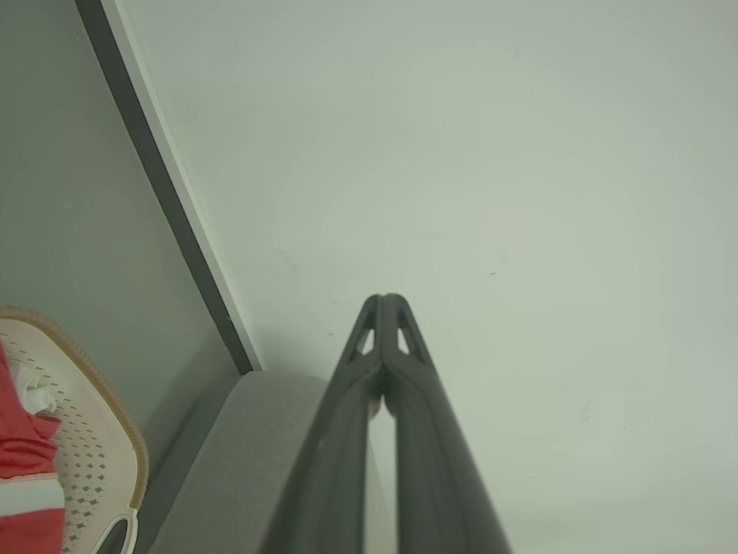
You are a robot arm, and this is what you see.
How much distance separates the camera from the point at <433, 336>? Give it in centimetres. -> Estimated at 75.9 centimetres.
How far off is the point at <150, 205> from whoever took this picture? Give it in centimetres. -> 68.9 centimetres, roughly.
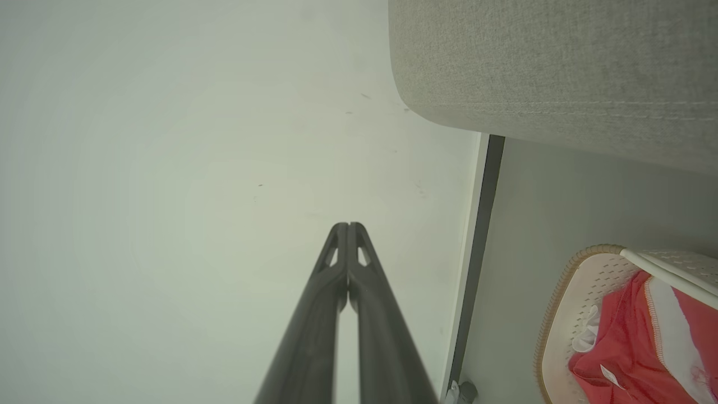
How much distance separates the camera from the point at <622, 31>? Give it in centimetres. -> Estimated at 10.9 centimetres.
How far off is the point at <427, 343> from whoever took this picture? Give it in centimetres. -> 98.8 centimetres, roughly.
